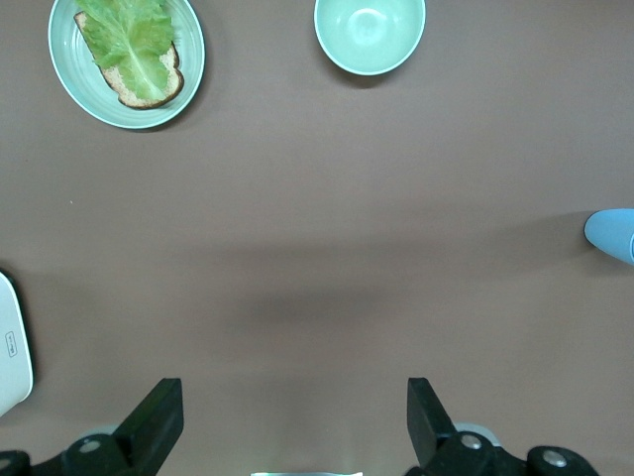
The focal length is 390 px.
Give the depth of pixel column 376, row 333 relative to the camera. 61.4 centimeters
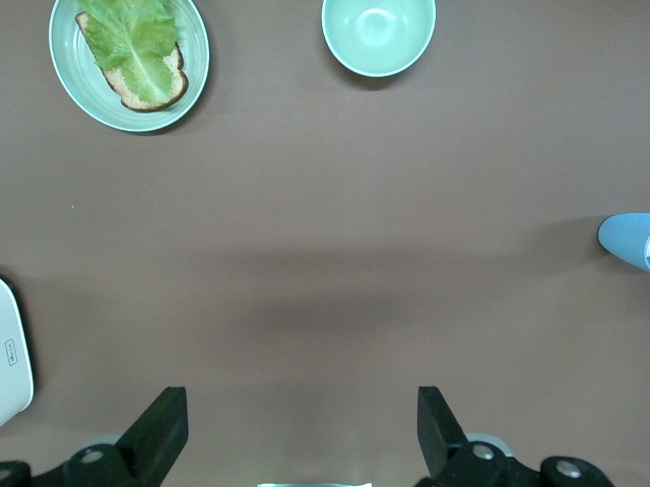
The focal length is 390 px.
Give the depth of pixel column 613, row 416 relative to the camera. 64.9 centimeters
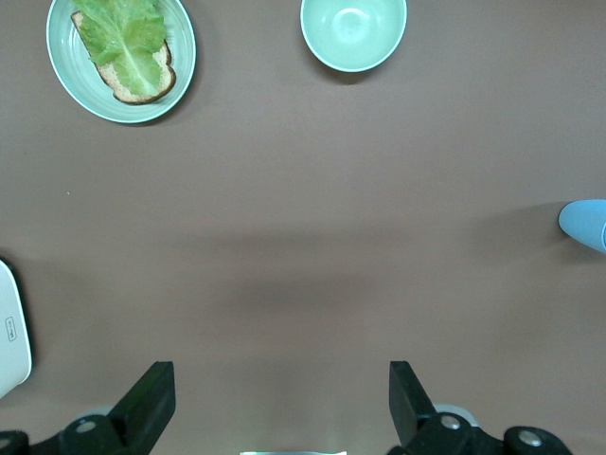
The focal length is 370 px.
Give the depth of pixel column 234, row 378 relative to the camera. 63.7 centimeters
